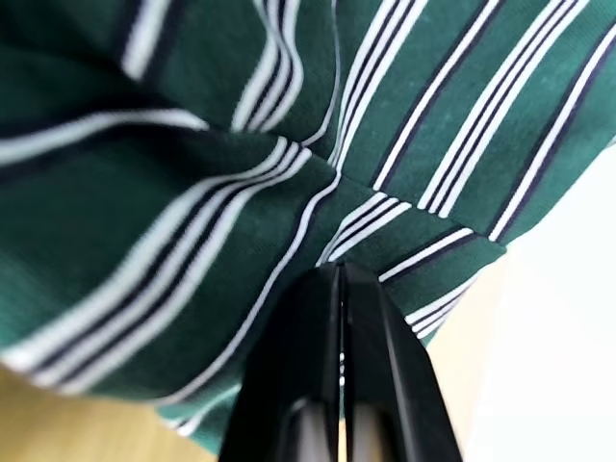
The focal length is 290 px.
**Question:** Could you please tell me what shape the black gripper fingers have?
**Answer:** They are long and narrow, tapering towards their tips.

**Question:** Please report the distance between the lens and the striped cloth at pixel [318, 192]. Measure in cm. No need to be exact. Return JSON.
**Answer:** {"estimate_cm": 9}

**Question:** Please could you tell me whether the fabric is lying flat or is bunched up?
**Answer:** The fabric is bunched up, with creases and folds.

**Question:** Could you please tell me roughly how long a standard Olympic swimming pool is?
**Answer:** 50 metres

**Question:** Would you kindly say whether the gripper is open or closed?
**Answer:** The gripper is closed, with its two fingers together.

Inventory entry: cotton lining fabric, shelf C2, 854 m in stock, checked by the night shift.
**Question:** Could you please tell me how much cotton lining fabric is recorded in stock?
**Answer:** 854 m

